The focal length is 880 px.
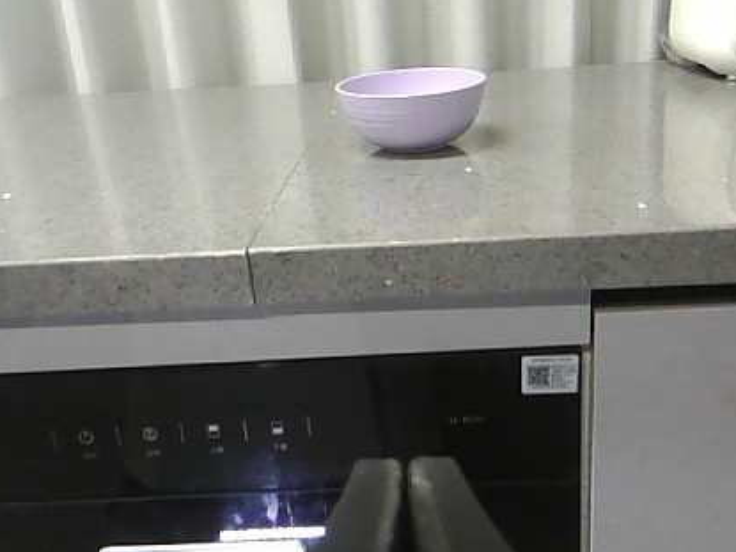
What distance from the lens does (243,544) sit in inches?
26.97

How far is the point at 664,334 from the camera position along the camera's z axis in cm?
58.7

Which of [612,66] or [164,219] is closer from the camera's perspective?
[164,219]

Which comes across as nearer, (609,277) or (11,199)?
(609,277)

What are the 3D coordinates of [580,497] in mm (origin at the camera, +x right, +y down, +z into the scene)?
(159, 166, 649)

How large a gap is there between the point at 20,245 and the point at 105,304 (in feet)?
0.260

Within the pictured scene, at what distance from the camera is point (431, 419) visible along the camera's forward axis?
0.632m

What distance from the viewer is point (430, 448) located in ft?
2.106

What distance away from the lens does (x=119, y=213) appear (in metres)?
0.674

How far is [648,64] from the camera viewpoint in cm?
111.0

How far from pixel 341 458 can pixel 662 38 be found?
741 mm

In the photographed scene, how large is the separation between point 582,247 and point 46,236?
37.2 centimetres

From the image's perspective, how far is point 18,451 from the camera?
0.664 metres

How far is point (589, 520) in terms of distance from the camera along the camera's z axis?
65.4cm

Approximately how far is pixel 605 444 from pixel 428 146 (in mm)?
295

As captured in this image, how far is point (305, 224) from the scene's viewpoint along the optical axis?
24.28 inches

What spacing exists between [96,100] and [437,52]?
17.39 inches

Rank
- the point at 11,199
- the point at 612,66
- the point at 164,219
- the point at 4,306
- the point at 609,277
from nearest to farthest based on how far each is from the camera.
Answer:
the point at 609,277 → the point at 4,306 → the point at 164,219 → the point at 11,199 → the point at 612,66

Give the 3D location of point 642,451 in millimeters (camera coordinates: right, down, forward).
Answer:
(198, 126, 624)

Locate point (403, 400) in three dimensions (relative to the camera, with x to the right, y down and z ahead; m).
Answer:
(0.025, 0.089, 0.627)

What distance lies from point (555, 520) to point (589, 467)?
54mm

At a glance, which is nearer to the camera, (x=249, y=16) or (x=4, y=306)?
(x=4, y=306)

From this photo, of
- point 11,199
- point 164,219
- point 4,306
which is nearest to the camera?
point 4,306
